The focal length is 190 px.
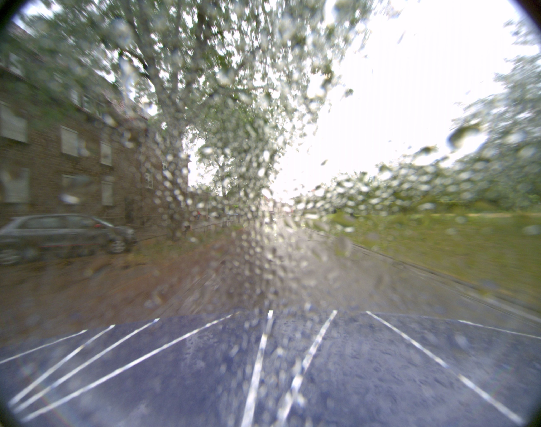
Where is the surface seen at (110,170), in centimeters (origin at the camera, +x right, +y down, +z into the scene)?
(-1321, -375, 1560)

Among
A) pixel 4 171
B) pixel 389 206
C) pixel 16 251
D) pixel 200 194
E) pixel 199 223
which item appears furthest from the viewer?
pixel 200 194

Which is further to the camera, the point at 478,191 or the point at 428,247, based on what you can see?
the point at 428,247

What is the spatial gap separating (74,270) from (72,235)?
1163 mm

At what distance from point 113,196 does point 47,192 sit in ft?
15.2

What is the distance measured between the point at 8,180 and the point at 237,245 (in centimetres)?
1194

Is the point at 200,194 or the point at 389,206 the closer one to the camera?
the point at 389,206

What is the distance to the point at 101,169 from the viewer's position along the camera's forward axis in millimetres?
14827

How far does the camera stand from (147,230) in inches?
653

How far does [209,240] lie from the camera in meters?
10.8

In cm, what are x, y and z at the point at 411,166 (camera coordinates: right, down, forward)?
(820, -290, 1117)

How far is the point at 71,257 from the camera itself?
640cm

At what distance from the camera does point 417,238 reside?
839 centimetres

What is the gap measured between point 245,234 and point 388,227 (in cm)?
990

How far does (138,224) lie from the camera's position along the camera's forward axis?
18.6 meters

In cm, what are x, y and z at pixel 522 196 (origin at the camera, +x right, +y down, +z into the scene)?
(2586, -197, 1958)

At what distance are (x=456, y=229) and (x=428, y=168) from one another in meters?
4.19

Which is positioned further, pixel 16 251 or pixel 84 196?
pixel 84 196

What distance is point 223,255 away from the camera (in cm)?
765

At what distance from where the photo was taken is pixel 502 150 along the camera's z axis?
6111 mm

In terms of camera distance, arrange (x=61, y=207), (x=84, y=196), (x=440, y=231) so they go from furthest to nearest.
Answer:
1. (x=84, y=196)
2. (x=61, y=207)
3. (x=440, y=231)

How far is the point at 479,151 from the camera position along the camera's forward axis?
677 centimetres

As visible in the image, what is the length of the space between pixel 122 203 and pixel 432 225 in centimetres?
2292
